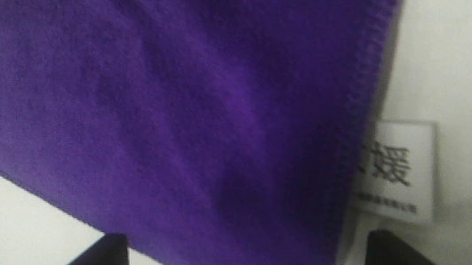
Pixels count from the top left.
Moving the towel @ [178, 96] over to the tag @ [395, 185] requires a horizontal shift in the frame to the right.
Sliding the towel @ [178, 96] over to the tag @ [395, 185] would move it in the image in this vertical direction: down.
